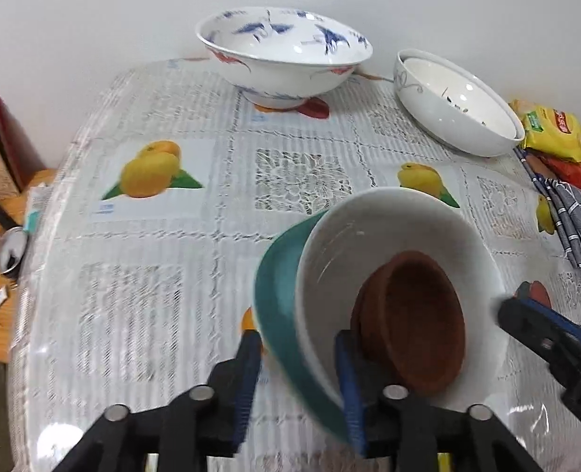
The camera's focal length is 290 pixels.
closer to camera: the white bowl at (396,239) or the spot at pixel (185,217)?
the white bowl at (396,239)
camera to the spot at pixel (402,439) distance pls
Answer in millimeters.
52 mm
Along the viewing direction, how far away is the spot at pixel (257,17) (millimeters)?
284 mm
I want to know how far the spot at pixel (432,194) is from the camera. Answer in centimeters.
25.4 cm
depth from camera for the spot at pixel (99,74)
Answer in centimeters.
32.1 cm
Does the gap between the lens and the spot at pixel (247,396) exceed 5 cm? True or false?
true
